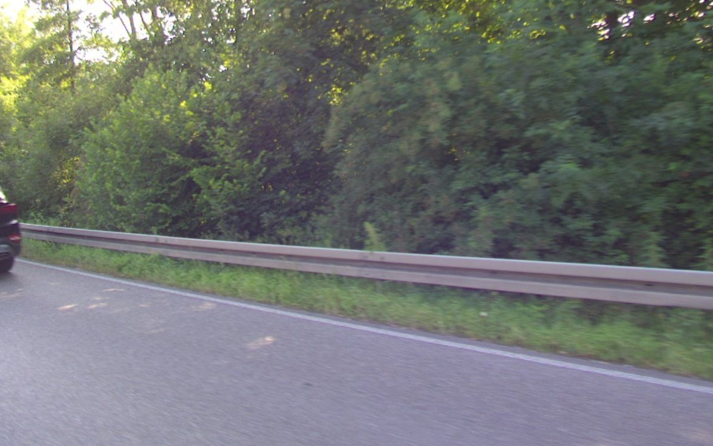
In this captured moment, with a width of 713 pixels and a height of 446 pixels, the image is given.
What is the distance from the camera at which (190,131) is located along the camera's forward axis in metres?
11.0

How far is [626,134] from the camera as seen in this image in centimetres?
793

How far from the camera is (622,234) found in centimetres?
680

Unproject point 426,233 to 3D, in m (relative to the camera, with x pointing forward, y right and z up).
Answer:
(7.79, 0.87, -0.11)

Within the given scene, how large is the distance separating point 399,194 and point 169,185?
5114mm

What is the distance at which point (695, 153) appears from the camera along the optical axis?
7.37 meters

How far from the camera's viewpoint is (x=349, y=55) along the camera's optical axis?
9144 mm

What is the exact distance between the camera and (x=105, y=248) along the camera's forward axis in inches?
398

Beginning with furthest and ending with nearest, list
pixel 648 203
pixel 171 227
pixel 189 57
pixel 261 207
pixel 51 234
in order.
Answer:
1. pixel 189 57
2. pixel 171 227
3. pixel 261 207
4. pixel 51 234
5. pixel 648 203

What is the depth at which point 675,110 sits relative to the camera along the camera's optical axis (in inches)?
284

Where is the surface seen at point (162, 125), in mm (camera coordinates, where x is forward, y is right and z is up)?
(10819, -3668, 1778)

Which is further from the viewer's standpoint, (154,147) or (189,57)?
(189,57)

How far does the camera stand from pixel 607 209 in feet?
23.8

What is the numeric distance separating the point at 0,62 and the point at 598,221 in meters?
39.8

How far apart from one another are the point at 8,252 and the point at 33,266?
0.48 meters

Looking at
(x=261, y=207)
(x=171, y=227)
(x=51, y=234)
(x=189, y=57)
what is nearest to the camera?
(x=51, y=234)

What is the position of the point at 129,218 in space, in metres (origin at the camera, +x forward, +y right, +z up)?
(11.72, -4.63, 0.06)

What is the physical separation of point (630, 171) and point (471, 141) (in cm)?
179

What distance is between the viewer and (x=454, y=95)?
814 centimetres

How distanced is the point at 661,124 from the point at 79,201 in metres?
12.5

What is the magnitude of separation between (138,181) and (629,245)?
8.56 meters

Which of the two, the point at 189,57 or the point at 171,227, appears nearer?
the point at 171,227

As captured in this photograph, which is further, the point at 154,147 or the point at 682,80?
the point at 154,147
